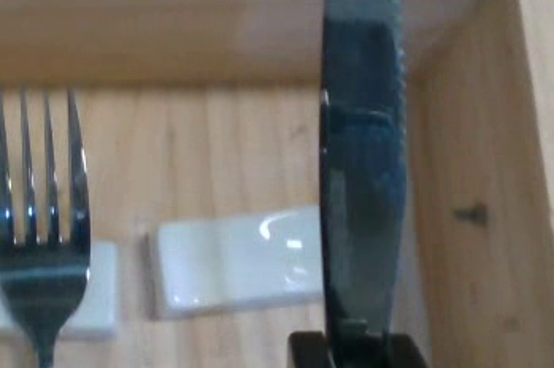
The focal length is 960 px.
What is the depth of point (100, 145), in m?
0.369
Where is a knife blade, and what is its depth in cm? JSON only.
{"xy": [364, 137], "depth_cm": 17.6}
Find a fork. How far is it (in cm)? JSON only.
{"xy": [38, 249], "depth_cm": 33.2}
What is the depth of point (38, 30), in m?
0.333
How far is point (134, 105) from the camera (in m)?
0.374
